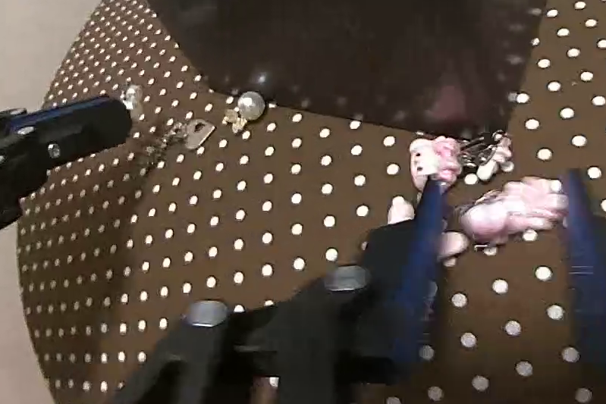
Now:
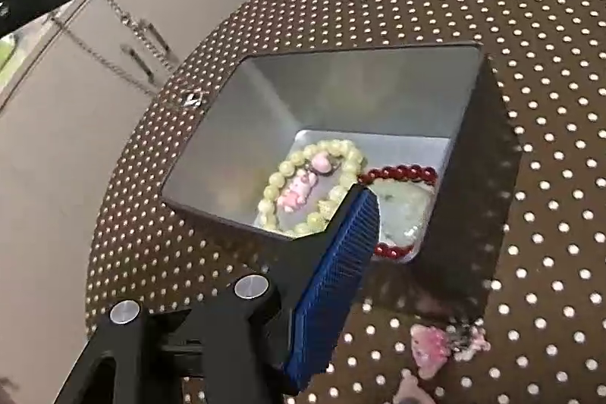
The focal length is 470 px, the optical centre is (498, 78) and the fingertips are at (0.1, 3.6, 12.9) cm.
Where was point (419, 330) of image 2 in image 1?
[422, 144]
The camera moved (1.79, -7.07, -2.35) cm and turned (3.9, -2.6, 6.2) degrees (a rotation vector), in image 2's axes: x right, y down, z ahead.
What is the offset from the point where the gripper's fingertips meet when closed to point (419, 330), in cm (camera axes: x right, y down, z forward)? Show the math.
Match in image 1: (422, 144)
Lens distortion: too large to triangulate
Depth by eye ≈ 17.2 cm
Right of the camera ≈ -3.3 cm
Down from the camera ≈ 10.4 cm
From the fingertips = (right, down, depth) - fingertips = (-3.3, 10.4, 17.2) - (0.1, 3.6, 12.9) = (-3.4, 6.8, 4.3) cm
Would closing now pinch that exact spot? no
